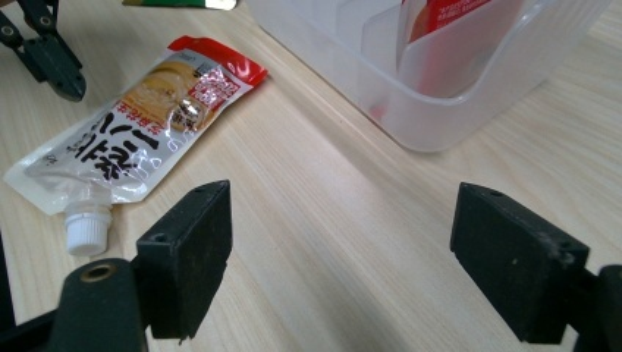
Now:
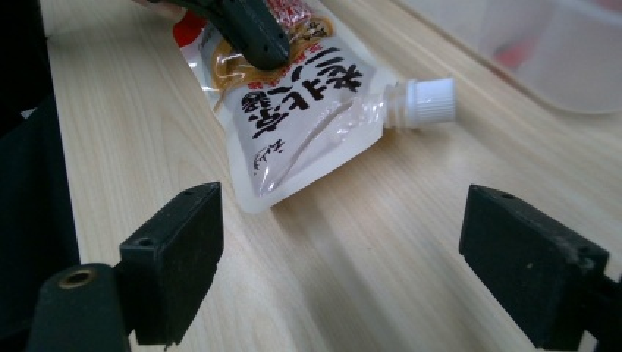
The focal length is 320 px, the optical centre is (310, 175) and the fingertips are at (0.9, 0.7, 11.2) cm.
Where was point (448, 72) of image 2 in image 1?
[340, 119]
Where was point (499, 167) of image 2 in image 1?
[370, 187]
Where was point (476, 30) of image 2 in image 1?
[355, 92]
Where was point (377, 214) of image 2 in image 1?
[280, 218]
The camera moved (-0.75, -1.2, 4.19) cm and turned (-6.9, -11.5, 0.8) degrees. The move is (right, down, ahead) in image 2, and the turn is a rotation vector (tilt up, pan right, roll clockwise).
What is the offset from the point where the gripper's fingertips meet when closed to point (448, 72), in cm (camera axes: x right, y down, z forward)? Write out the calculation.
Match in image 1: (340, 119)
Lens distortion: small
Corrected for the turn = (340, 119) rotated by (6.9, 11.5, -0.8) degrees = (408, 74)
Shift in x = 408 - 448 = -40 px
Pixels from centre = 408 - 310 = 98 px
Depth = (focal length * move right - pixels from centre * move ahead) / shift = (320 * (-0.75) - 98 * 4.19) / (-40) = (-240 - 410.62) / (-40) = -650.62 / (-40) = 16.3 cm
Right of the camera = (x - centre x) * depth / focal length = (448 - 310) * 16.3 / 320 = 7.0 cm
Down from the camera = (y - centre y) * depth / focal length = (72 - 175) * 16.3 / 320 = -5.2 cm
Offset = (right, down, depth) - fingertips = (7.0, -5.2, 16.3) - (0.9, 0.7, 11.2) = (6.1, -5.9, 5.1) cm
Between the fingers? no
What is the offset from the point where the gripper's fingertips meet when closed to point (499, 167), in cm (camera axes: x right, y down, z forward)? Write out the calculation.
Match in image 1: (370, 187)
Lens distortion: small
Corrected for the turn = (370, 187) rotated by (6.9, 11.5, -0.8) degrees = (440, 146)
Shift in x = 440 - 499 = -59 px
Pixels from centre = 440 - 310 = 130 px
Depth = (focal length * move right - pixels from centre * move ahead) / shift = (320 * (-0.75) - 130 * 4.19) / (-59) = (-240 - 544.7) / (-59) = -784.7 / (-59) = 13.3 cm
Right of the camera = (x - centre x) * depth / focal length = (499 - 310) * 13.3 / 320 = 7.9 cm
Down from the camera = (y - centre y) * depth / focal length = (167 - 175) * 13.3 / 320 = -0.3 cm
Offset = (right, down, depth) - fingertips = (7.9, -0.3, 13.3) - (0.9, 0.7, 11.2) = (7.0, -1.0, 2.1) cm
Between the fingers? no
